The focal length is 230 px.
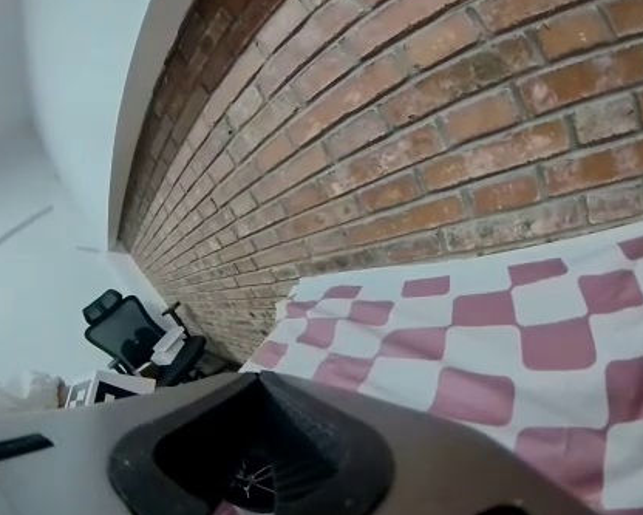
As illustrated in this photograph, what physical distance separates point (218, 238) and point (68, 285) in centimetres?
191.9

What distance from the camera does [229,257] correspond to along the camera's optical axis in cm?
79.7

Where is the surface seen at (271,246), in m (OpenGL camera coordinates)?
(-0.141, 0.031, -0.652)

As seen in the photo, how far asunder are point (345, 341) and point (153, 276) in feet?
5.949

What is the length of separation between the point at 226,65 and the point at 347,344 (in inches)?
23.29

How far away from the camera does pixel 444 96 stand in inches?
11.55

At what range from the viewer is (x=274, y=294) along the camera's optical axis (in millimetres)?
789

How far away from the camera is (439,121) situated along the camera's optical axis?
12.47 inches

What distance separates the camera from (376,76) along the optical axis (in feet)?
1.029

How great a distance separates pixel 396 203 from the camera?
1.391ft

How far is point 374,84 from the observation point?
0.322 m

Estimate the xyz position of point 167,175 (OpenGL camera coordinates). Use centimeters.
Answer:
(-54.0, 30.5, -69.5)

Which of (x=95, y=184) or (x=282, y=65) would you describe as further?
(x=95, y=184)

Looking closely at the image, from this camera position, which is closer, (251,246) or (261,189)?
(261,189)

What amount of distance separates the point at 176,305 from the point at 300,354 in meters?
1.360

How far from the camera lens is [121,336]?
1.266 meters

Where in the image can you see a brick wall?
[496, 99]

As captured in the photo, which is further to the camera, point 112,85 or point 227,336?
point 227,336
